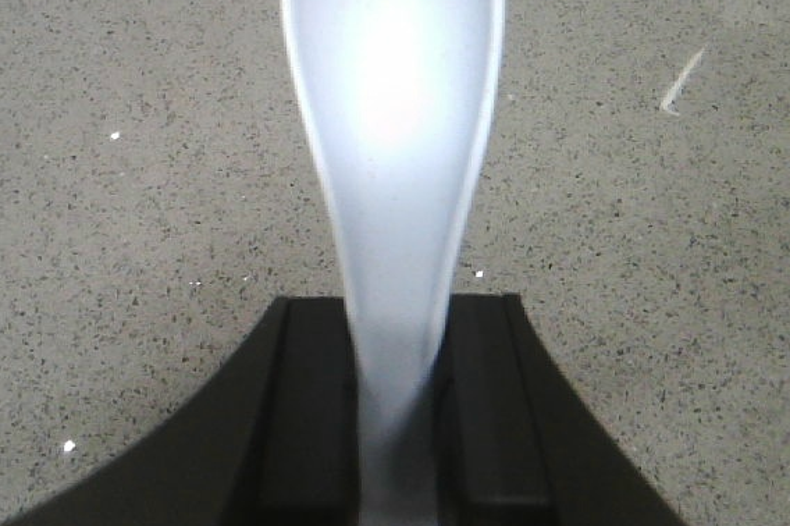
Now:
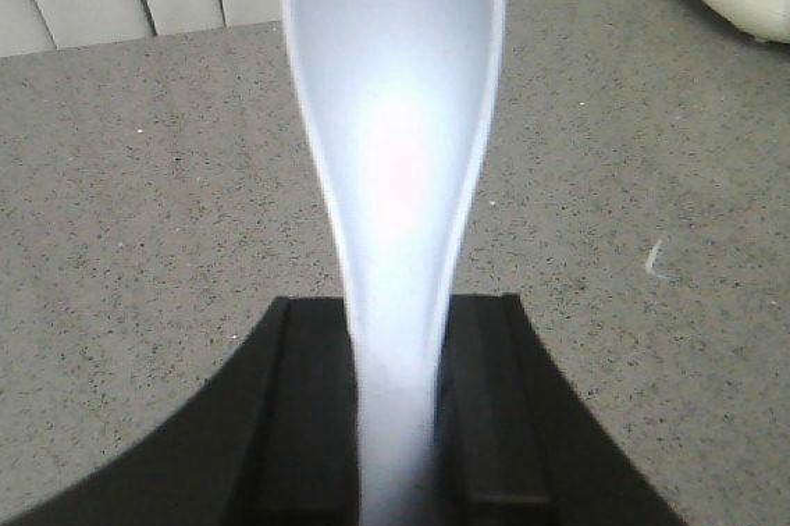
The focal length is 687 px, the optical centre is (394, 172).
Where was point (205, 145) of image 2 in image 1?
[142, 11]
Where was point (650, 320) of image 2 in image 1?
[693, 253]
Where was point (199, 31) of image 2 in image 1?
out of view
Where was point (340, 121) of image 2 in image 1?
moved
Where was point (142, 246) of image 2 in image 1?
[73, 159]
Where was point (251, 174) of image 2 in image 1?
[204, 55]
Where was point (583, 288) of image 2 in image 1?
[616, 211]
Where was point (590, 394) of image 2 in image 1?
[618, 348]
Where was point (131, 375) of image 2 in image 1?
[74, 330]
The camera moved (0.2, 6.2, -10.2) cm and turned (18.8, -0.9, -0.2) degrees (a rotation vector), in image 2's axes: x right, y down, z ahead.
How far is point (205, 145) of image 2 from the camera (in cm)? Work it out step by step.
Match in image 1: (142, 11)
Lens distortion: small
Corrected for the turn = (142, 11) rotated by (-18.8, 0.9, 0.2) degrees = (160, 239)
Shift in y = 239 − 145 = 94 px
Pixels from centre = 239 − 172 = 67 px
Depth = (focal length × move down − pixels from centre × move ahead) ÷ shift = (687 × 6.2 − 67 × (-10.2)) ÷ 94 = (4259.4 − (-683.4)) ÷ 94 = 4942.8 ÷ 94 = 52.6 cm
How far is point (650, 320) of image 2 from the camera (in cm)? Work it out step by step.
Match in image 1: (693, 253)
Lens distortion: small
Corrected for the turn = (693, 253) rotated by (-18.8, 0.9, 0.2) degrees = (736, 503)
Shift in y = 503 − 320 = 183 px
Pixels from centre = 503 − 172 = 331 px
Depth = (focal length × move down − pixels from centre × move ahead) ÷ shift = (687 × 6.2 − 331 × (-10.2)) ÷ 183 = (4259.4 − (-3376.2)) ÷ 183 = 7635.6 ÷ 183 = 41.7 cm
